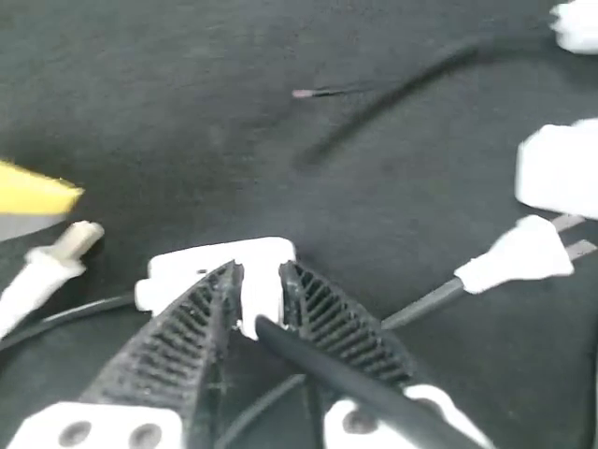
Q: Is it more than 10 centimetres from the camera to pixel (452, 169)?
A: Yes.
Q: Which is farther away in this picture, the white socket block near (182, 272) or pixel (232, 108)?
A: Pixel (232, 108).
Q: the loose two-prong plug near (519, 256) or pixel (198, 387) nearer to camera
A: Pixel (198, 387).
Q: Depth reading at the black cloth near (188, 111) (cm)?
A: Around 18.3 centimetres.
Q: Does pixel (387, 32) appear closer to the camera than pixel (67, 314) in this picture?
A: No.
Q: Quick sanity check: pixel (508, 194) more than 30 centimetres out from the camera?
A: No.
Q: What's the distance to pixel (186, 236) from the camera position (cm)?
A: Around 17.2 centimetres.
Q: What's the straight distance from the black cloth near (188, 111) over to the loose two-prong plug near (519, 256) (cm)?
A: Around 14.9 centimetres.
